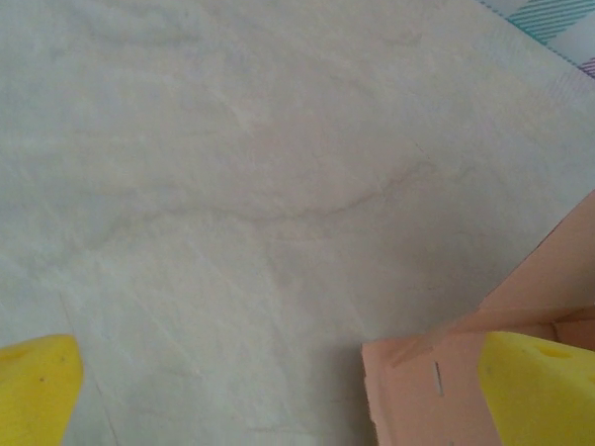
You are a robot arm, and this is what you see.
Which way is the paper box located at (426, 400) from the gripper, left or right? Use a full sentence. The side of the gripper that the paper box located at (426, 400) is on is the right.
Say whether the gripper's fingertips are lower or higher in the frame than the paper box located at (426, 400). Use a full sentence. In the frame, the gripper's fingertips appear higher than the paper box located at (426, 400).
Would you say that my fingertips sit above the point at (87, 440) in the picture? Yes.
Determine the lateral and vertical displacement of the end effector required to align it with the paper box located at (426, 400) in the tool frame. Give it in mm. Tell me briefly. Go 91 mm to the right and 140 mm down.
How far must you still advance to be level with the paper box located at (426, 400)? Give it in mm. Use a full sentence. Along the tool axis, the paper box located at (426, 400) sits beyond the tool tip by 94 mm.
